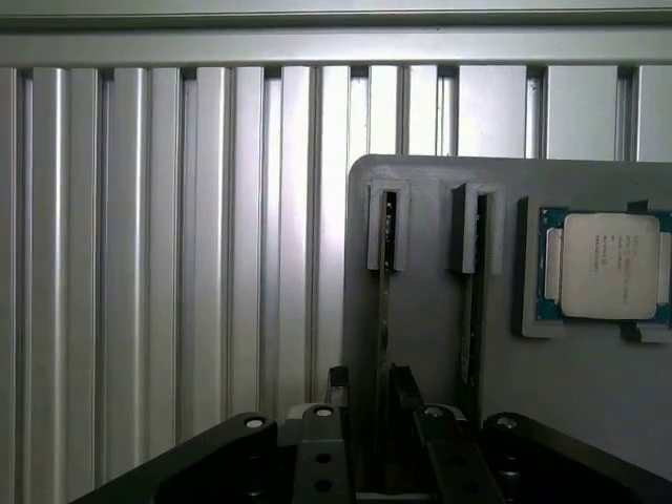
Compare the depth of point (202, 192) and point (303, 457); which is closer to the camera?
Point (303, 457) is the nearer one.
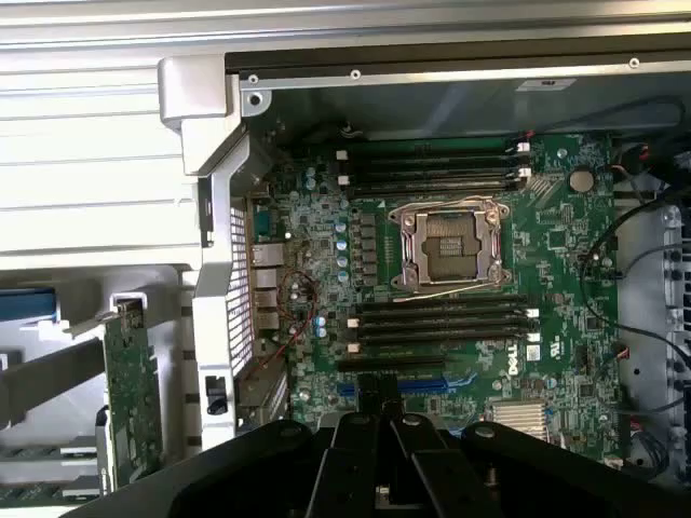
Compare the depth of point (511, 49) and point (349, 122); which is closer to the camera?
Point (511, 49) is the nearer one.
